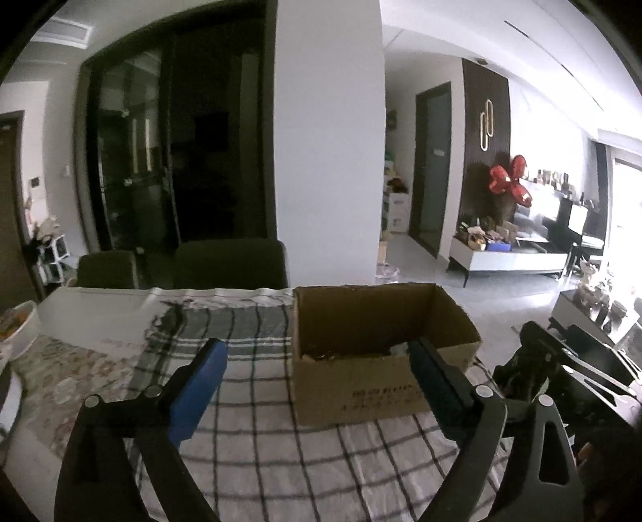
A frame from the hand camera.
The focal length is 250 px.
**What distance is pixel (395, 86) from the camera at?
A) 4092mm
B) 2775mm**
B

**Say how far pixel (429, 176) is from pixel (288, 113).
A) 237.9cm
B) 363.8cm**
A

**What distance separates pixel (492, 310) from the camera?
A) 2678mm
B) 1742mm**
B

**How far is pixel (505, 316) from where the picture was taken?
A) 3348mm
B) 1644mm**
B

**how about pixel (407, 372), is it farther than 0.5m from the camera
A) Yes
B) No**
B

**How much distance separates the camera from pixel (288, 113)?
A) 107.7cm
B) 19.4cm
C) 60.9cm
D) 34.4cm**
A

